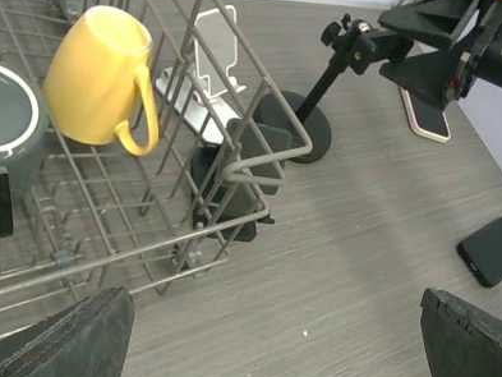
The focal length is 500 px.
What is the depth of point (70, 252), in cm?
45.4
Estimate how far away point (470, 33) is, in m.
0.476
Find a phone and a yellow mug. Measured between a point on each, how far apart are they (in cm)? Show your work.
Phone: pixel (493, 252), depth ≈ 72.2 cm
Yellow mug: pixel (96, 79), depth ≈ 41.1 cm
Offset across the image ≈ 48.1 cm
Depth offset = 72.2 - 41.1 = 31.1 cm
Straight-line distance = sqrt(offset across the image^2 + depth offset^2) = sqrt(48.1^2 + 31.1^2) = 57.3 cm
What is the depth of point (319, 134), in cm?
66.5
